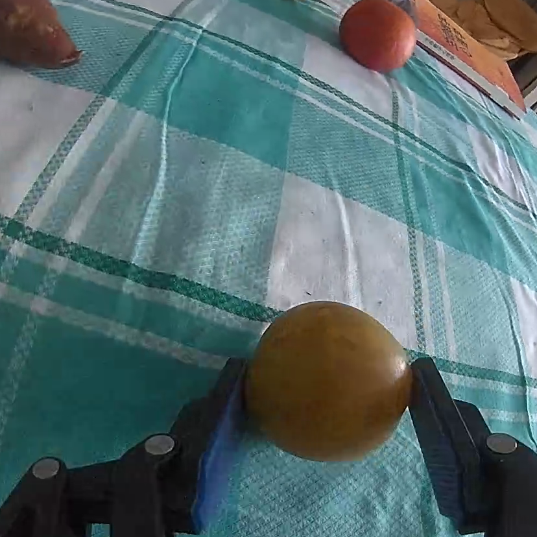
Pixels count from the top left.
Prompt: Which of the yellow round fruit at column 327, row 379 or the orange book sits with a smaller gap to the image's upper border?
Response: the orange book

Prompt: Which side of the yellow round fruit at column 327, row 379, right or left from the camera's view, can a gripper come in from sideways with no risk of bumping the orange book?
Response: left

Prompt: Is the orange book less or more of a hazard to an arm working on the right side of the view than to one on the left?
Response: more

